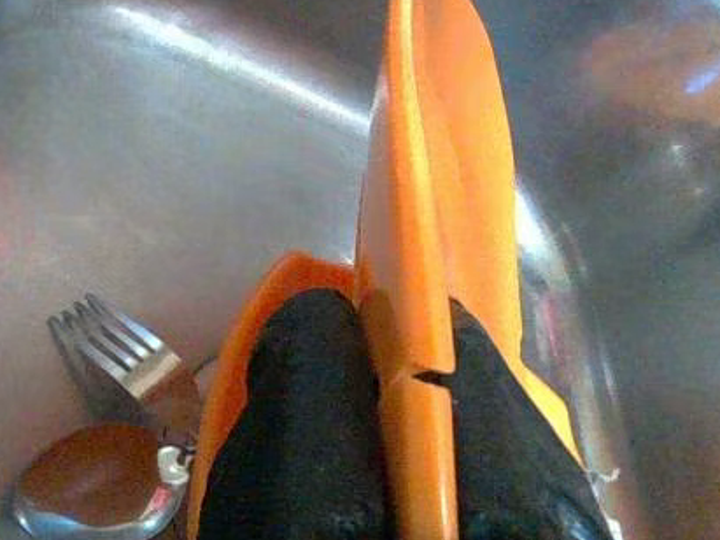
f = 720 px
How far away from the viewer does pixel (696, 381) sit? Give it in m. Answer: Looks like 0.325 m.
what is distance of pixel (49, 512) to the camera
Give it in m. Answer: 0.185 m.
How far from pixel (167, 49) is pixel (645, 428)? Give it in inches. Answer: The distance is about 10.7 in.
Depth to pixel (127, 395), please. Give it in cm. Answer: That's 22.1 cm.
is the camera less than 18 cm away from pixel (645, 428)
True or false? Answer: False.
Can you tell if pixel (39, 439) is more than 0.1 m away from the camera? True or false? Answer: True.
